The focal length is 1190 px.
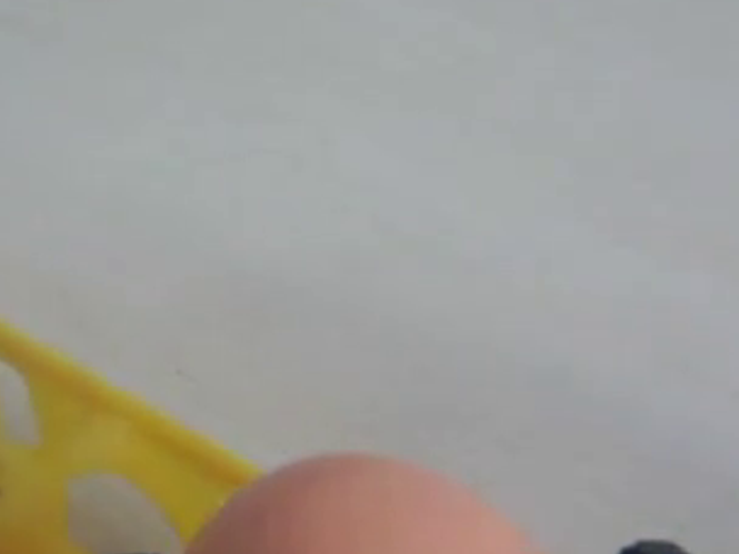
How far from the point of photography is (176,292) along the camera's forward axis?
0.771 ft

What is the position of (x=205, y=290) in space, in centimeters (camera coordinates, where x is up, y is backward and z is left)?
(-0.3, -23.5, 3.2)

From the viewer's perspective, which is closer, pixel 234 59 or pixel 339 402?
pixel 339 402

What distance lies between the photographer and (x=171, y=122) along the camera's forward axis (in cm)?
26.4

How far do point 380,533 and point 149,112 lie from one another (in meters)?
0.18

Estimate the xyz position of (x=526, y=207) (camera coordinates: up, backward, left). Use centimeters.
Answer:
(1.4, -24.6, -3.2)

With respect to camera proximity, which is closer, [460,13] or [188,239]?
[188,239]

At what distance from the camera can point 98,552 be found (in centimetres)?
18.9

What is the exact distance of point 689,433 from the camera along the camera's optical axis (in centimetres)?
21.2

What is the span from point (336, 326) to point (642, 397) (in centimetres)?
5.8

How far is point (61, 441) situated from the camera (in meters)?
0.18

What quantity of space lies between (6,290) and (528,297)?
0.10m

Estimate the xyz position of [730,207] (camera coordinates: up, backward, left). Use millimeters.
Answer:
(14, -245, -74)

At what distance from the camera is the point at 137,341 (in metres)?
0.23

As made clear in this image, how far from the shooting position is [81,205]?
0.25 meters

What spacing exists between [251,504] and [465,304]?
12.9cm

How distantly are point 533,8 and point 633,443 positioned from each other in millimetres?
119

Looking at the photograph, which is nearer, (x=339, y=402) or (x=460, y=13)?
(x=339, y=402)

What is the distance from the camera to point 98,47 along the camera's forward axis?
0.921 feet

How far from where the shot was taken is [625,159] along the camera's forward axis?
0.832 ft
